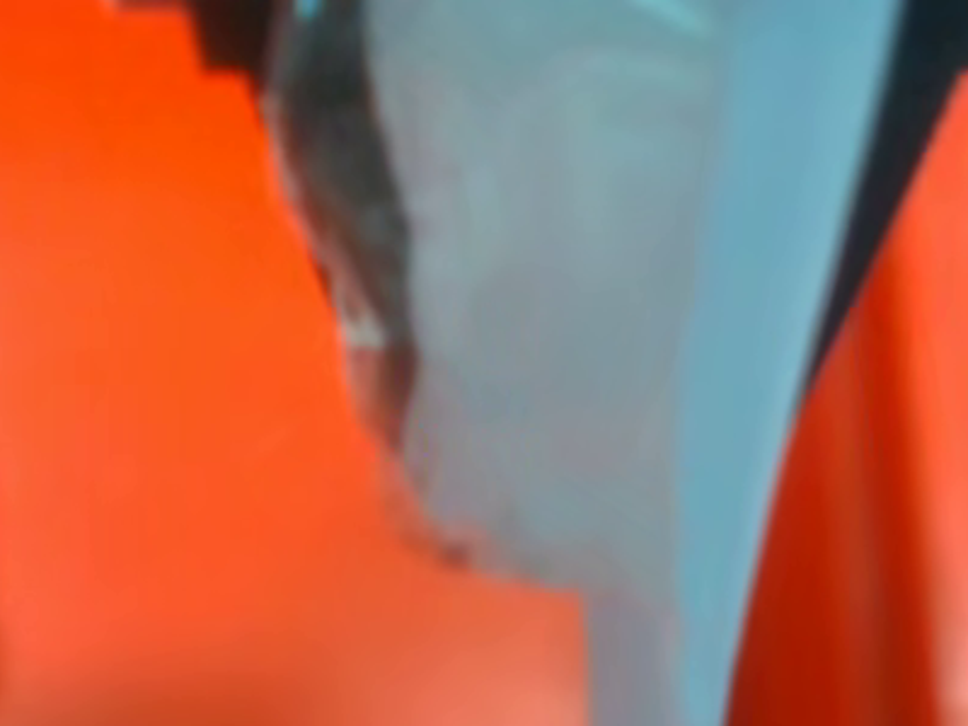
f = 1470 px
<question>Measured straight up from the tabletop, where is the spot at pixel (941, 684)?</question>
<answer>0.077 meters</answer>
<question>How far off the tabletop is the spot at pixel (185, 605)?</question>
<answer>0.000 meters</answer>
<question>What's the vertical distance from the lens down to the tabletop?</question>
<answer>0.223 meters</answer>
